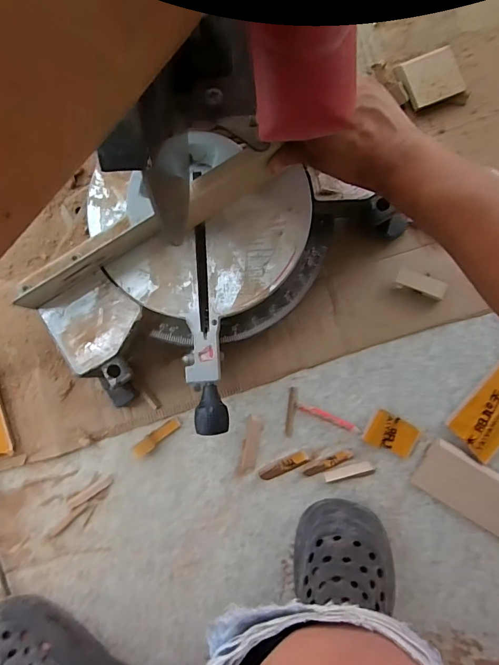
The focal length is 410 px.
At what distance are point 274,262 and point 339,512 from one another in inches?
12.18

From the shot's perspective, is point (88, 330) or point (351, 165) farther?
point (88, 330)

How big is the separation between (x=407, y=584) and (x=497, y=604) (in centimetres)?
11.4

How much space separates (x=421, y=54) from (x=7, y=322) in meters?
0.655

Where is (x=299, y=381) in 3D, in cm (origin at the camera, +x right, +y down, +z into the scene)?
(6.7, 6.6, 55.2)

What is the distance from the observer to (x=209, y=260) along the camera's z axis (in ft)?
1.556

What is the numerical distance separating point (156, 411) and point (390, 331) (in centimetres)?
33.4

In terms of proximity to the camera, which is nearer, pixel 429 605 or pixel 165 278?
pixel 165 278

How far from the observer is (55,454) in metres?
0.544

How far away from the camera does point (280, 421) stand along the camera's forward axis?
549 millimetres

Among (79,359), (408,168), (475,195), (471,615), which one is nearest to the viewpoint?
(475,195)

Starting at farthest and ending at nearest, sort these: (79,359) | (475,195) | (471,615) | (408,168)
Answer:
(471,615) → (79,359) → (408,168) → (475,195)

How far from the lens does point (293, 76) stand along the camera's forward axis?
136mm

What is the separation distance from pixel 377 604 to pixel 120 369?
401 mm

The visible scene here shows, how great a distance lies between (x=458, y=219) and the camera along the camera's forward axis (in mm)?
317

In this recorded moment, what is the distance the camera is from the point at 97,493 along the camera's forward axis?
0.545 m

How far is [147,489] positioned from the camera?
55.0cm

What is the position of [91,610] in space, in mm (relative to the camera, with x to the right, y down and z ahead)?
(-208, 365, 539)

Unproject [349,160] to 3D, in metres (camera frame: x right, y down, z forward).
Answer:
(0.092, -0.159, 0.377)

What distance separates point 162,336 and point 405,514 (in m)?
0.392

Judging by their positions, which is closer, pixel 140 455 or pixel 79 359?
pixel 79 359

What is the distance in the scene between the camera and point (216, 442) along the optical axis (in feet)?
1.803

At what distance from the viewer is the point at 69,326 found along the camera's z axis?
18.64 inches
